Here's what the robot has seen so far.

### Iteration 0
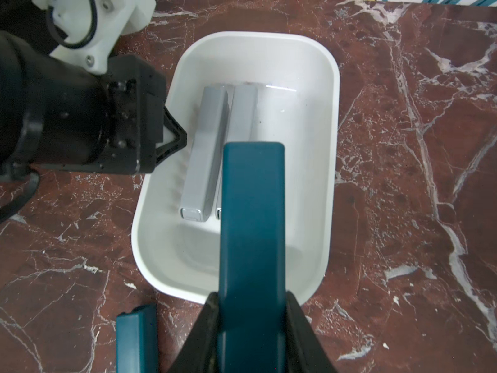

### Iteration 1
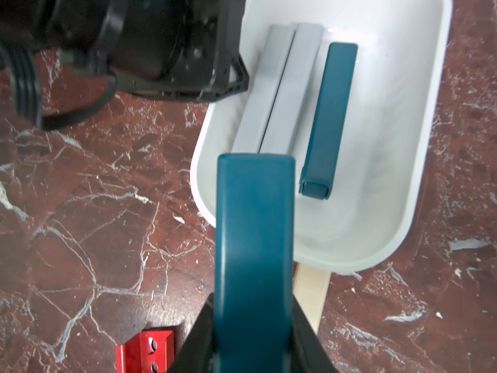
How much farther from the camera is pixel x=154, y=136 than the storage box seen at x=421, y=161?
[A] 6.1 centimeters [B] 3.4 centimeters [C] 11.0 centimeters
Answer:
[C]
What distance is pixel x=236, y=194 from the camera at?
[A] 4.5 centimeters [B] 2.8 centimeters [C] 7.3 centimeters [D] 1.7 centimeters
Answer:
[C]
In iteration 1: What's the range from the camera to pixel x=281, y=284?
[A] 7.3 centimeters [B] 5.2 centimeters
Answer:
[A]
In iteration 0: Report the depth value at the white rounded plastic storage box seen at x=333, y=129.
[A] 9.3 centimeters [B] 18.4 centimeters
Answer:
[B]
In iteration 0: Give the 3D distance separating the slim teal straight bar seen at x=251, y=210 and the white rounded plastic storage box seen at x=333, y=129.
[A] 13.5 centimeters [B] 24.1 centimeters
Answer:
[A]
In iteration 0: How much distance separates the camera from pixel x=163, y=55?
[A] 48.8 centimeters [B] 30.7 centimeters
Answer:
[B]
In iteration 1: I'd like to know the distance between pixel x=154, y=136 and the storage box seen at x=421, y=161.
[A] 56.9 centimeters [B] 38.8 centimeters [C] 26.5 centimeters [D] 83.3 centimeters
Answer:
[C]
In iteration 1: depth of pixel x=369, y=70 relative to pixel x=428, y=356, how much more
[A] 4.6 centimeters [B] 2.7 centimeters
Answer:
[A]
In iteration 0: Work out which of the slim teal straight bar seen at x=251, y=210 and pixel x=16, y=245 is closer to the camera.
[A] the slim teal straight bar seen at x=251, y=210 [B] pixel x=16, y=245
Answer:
[A]
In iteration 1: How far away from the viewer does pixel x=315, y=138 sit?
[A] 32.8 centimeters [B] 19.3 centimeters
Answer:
[B]
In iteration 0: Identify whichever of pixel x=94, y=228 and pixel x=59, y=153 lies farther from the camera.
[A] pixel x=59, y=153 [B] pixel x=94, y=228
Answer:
[B]
